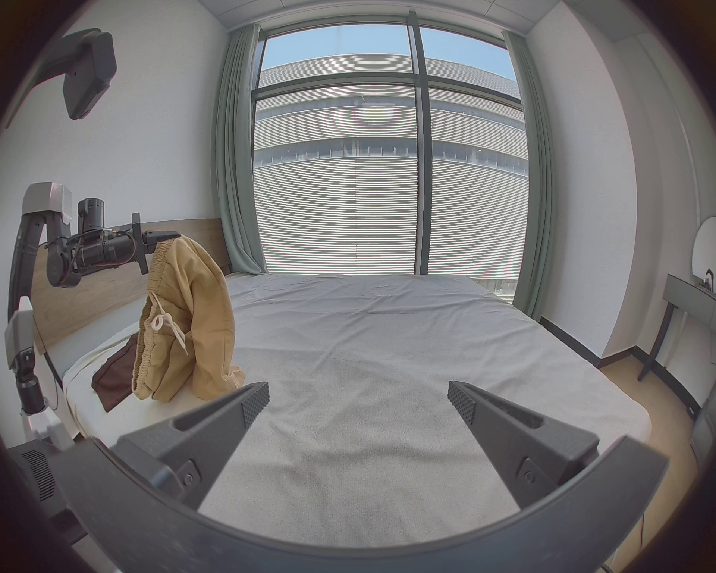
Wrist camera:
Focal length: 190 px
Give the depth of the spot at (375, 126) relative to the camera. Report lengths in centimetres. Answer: It's roughly 125.2 centimetres from the lens.
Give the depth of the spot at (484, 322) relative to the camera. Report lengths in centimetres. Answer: It's roughly 69.9 centimetres from the lens.
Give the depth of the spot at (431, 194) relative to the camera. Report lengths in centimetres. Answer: It's roughly 128.1 centimetres from the lens.
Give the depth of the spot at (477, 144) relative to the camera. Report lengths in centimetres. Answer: It's roughly 116.1 centimetres from the lens.
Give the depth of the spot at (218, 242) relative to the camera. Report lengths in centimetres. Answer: It's roughly 133.5 centimetres from the lens.
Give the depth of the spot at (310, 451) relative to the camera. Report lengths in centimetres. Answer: It's roughly 27.1 centimetres from the lens.
